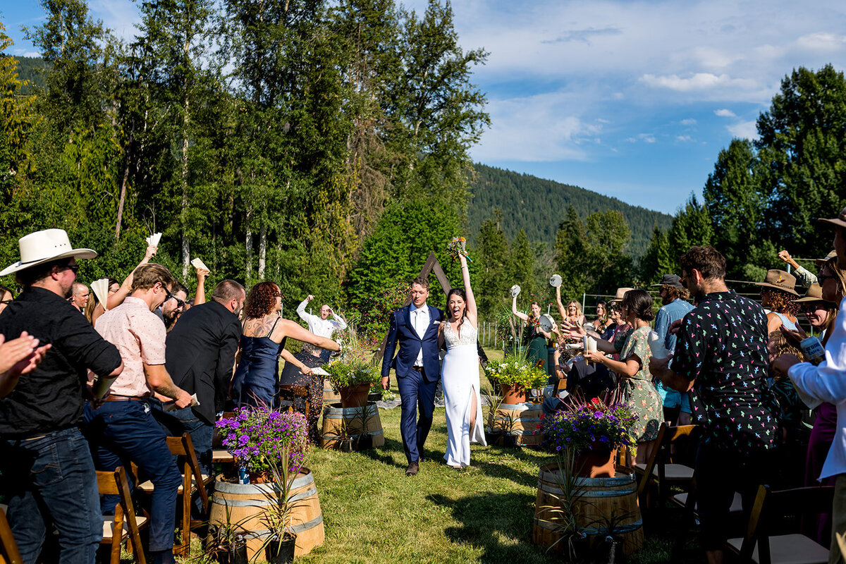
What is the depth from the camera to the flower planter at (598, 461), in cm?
437.1
